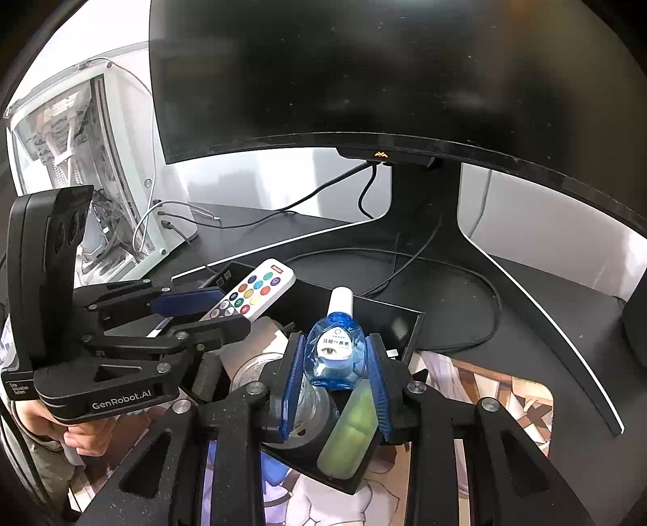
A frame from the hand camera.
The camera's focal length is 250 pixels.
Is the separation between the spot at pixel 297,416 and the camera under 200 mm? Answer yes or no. Yes
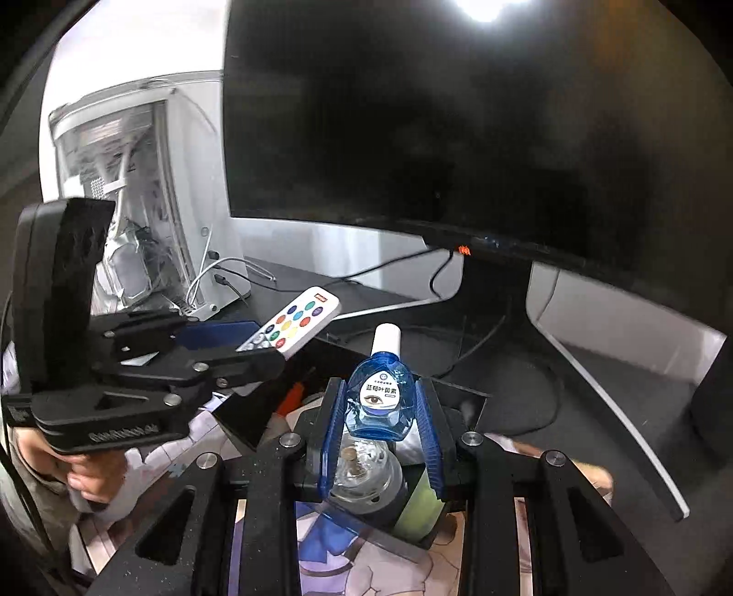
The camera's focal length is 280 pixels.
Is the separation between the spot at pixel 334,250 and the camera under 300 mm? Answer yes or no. No
